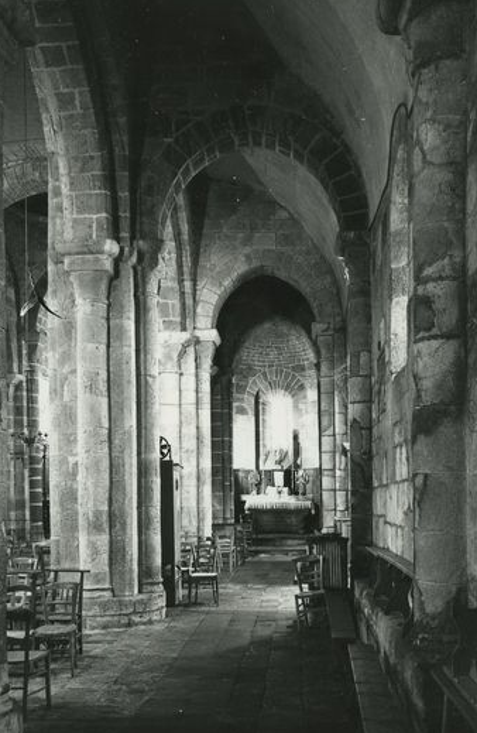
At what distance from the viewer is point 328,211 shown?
45.1 feet

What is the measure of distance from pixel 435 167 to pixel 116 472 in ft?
22.4

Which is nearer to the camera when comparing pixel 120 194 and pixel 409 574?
pixel 409 574

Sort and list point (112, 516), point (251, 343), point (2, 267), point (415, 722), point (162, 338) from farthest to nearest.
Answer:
point (251, 343) > point (162, 338) > point (112, 516) > point (2, 267) > point (415, 722)

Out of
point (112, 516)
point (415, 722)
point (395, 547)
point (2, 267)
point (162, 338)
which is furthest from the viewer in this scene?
point (162, 338)

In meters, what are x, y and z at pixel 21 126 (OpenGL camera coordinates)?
(-3.18, 3.52, -13.85)

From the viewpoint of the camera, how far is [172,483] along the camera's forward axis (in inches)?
507

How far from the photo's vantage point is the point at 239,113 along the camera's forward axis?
1232 centimetres

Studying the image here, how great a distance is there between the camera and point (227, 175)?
17.1 m

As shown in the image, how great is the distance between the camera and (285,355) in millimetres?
25781

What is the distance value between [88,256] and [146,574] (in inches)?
155

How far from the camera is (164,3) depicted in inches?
443

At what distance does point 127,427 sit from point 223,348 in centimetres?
1295

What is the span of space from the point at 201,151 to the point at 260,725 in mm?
7910

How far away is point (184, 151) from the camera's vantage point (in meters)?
12.1

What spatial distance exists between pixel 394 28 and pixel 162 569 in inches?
348

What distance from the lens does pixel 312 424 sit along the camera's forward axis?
2559 centimetres

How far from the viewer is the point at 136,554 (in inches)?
438

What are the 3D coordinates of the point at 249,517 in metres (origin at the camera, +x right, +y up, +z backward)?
(0.27, -3.85, -23.61)

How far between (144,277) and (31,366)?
34.7 ft

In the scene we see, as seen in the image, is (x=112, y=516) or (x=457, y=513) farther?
(x=112, y=516)

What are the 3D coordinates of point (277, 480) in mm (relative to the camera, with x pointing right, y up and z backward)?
(1062, -3127, -25322)

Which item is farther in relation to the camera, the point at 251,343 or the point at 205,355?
the point at 251,343
